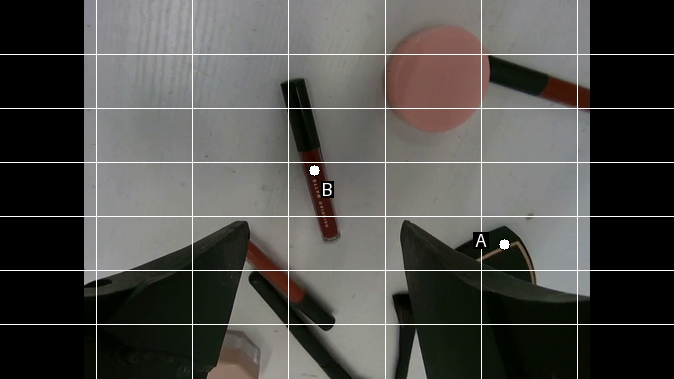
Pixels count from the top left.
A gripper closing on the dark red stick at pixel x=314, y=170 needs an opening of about 0.5 inches.
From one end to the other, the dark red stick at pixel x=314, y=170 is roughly 4.0 inches.
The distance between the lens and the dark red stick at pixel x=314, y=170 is 7.1 inches.
